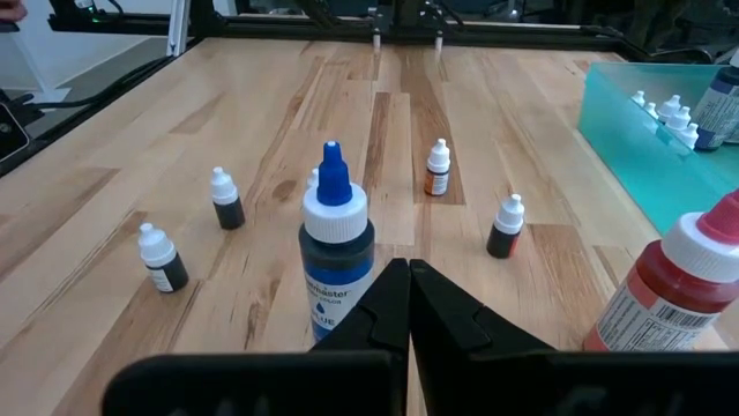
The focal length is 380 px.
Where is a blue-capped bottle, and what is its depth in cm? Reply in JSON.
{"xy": [337, 230], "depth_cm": 15.3}
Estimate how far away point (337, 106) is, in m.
0.454
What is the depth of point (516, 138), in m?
0.403
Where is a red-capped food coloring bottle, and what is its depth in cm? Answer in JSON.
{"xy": [678, 289], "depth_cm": 14.8}
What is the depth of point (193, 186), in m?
0.326
